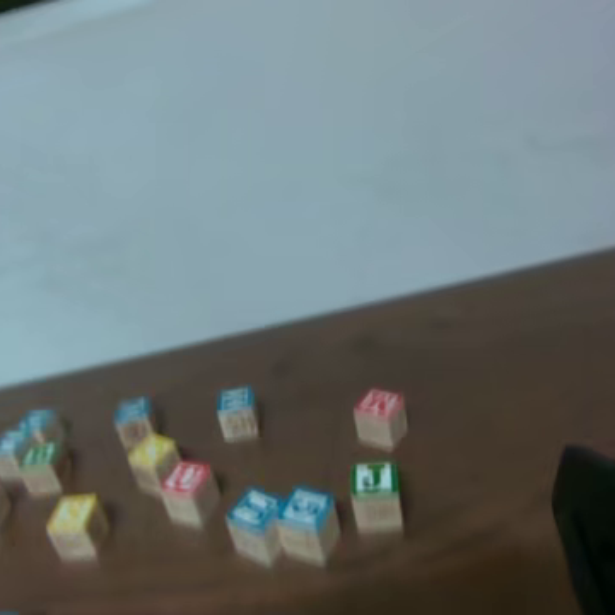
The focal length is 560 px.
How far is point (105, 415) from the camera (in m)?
0.557
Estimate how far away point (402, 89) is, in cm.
54.9
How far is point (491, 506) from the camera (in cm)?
35.9
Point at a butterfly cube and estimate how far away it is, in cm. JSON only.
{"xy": [251, 518], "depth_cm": 35.7}
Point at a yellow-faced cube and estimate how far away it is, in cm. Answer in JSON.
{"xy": [77, 528], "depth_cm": 38.5}
